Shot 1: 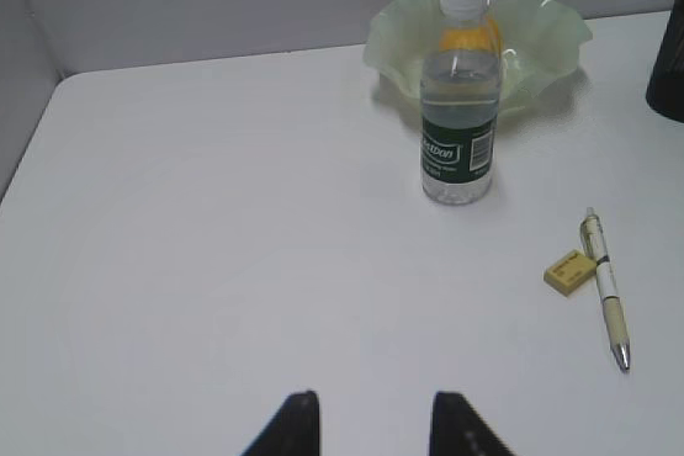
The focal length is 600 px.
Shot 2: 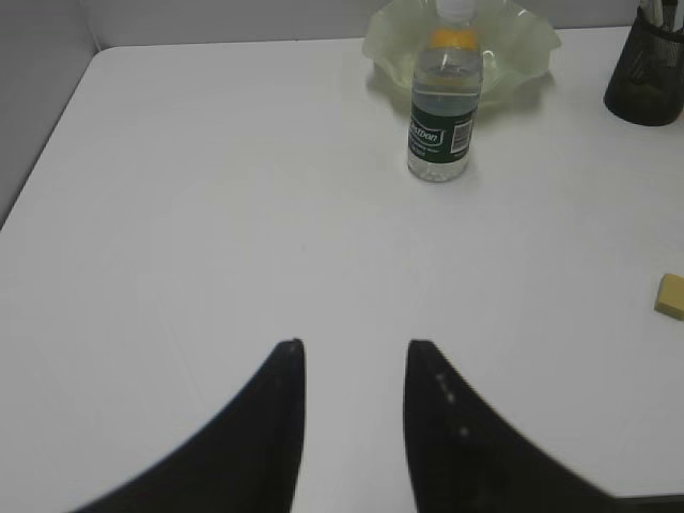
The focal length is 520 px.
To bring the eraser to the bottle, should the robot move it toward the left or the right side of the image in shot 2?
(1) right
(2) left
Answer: (2) left
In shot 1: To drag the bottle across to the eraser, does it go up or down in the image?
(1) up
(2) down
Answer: (2) down
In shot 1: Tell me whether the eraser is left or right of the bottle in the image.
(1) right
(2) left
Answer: (1) right
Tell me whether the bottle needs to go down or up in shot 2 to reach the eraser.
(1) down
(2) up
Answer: (1) down
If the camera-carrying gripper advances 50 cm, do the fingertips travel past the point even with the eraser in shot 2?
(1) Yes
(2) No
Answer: (1) Yes
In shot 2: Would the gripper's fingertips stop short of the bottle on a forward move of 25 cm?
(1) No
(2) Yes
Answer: (2) Yes
